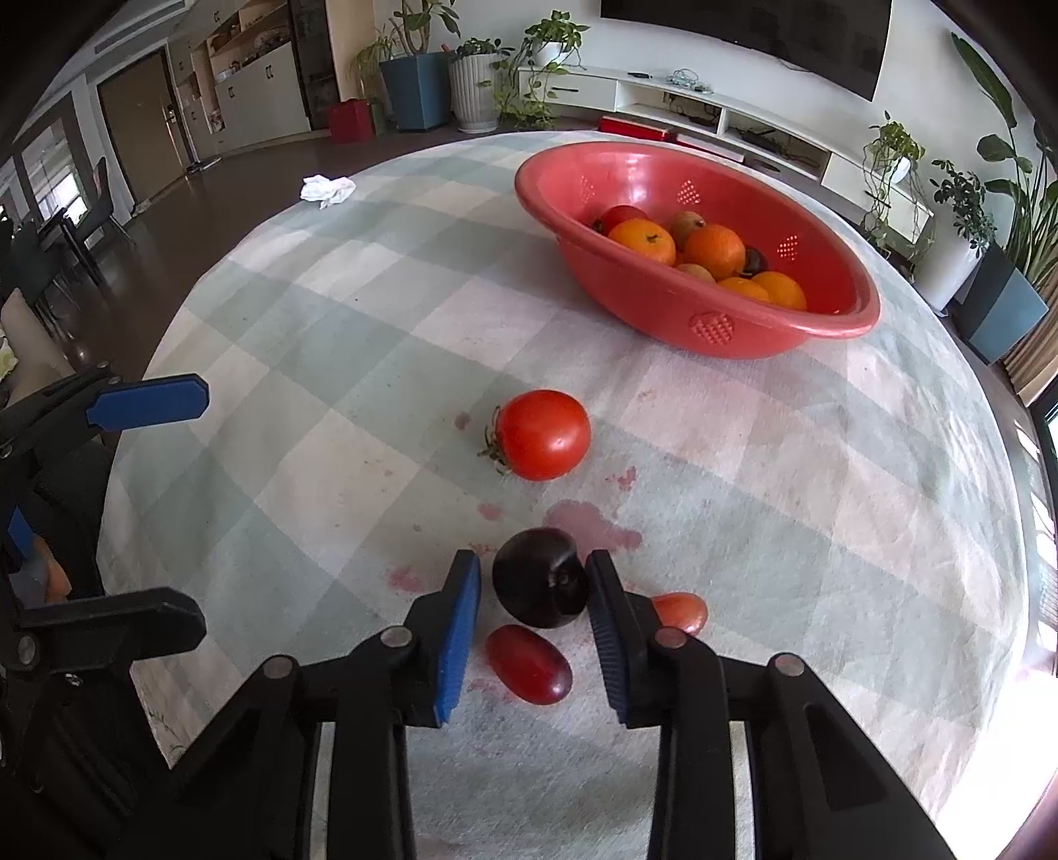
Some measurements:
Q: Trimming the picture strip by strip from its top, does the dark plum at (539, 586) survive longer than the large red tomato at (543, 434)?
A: yes
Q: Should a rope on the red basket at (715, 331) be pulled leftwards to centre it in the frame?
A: yes
